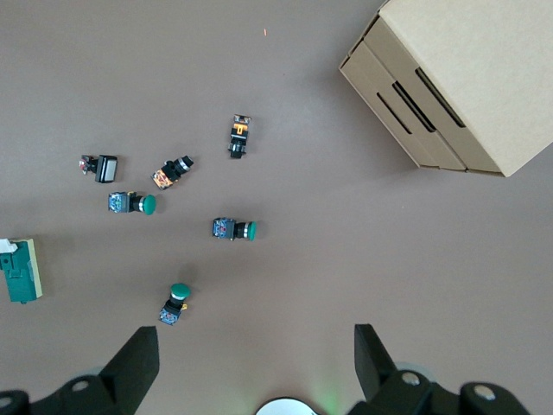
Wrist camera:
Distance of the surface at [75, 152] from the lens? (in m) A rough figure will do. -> 0.63
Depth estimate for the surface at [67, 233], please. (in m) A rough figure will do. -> 0.66
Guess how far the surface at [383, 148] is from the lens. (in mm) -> 632
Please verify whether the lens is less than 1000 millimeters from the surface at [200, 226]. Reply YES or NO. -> YES
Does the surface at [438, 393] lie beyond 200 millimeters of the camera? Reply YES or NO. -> NO
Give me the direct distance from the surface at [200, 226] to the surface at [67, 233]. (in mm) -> 265
